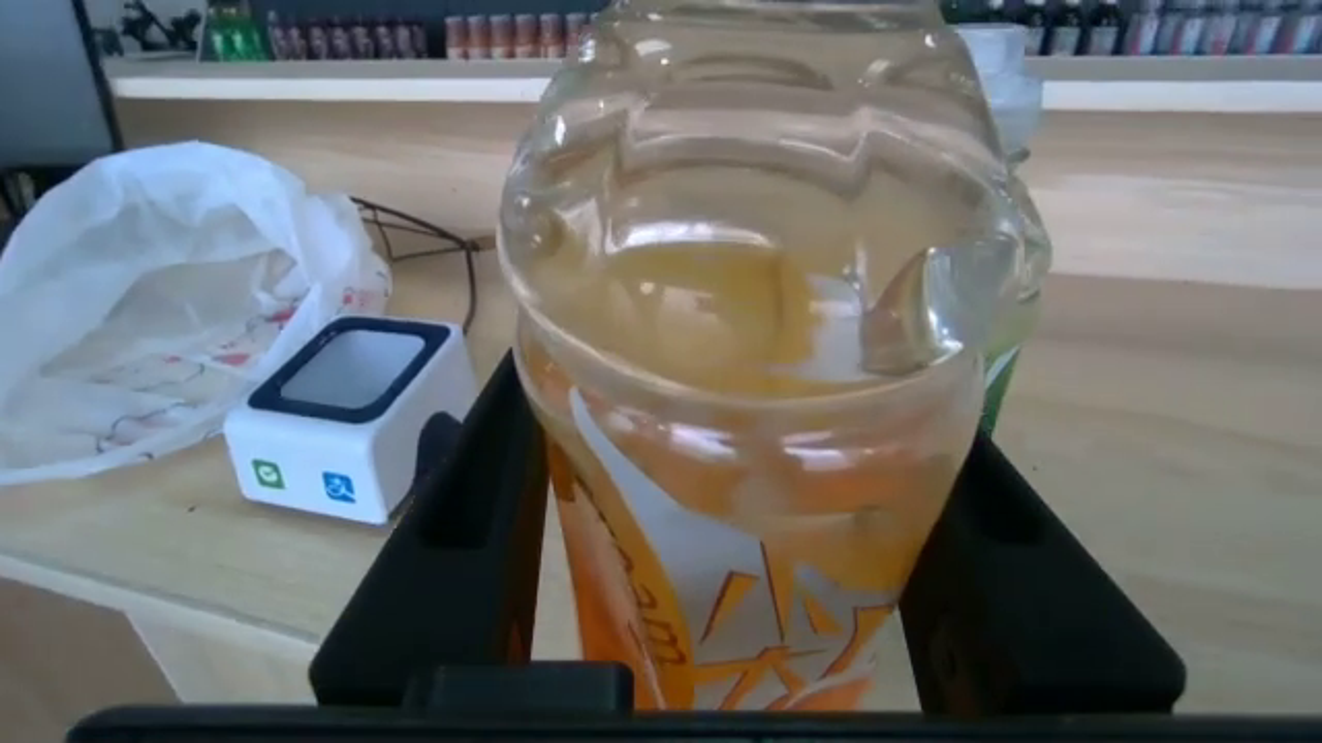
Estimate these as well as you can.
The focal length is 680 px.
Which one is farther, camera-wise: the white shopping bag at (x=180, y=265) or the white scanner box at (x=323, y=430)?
the white shopping bag
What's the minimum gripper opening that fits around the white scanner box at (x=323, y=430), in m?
about 0.131 m
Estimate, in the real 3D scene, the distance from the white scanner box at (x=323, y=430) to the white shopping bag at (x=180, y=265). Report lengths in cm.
about 41.3 cm
